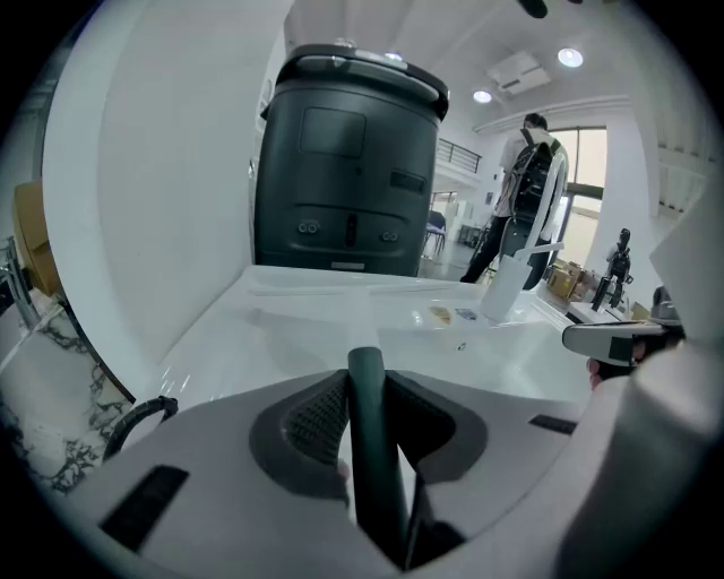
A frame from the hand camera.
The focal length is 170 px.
Question: Estimate depth: pixel (344, 402). Use centimeters. A rough figure will do. Number only.
Answer: 10

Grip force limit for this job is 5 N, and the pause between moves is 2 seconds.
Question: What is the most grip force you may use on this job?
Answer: You may use at most 5 N of grip force.

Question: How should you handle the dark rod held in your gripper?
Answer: Keep a steady, firm grip on it so it doesn't slip or knock against the white surface.

Question: closest to cam between the spot seen at (345, 171) and pixel (387, 279)?
Answer: pixel (387, 279)

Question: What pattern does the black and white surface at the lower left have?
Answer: Marble-like dark veins

Question: Please determine how far apart pixel (344, 402) and pixel (317, 182) are. Use centimeters. A rough figure will do. Number only.
Answer: 45

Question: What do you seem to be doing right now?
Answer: You seem to be holding a dark rod-shaped object between your gripper's fingers over a white surface.

